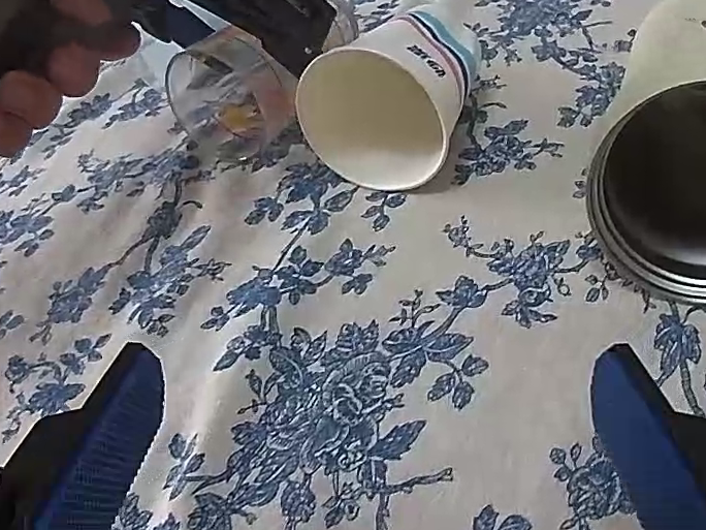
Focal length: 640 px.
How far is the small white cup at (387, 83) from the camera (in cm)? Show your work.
Real size ≈ 7.0 cm
Opposite edges: (362, 34), (435, 175)
Apparent size = sqrt((435 - 362)^2 + (175 - 34)^2) = 159 px
Depth = focal length * real size / apparent size = 640 * 7.0 / 159 = 28.2 cm
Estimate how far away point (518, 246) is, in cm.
25.5
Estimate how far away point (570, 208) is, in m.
0.266
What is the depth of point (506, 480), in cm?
17.9
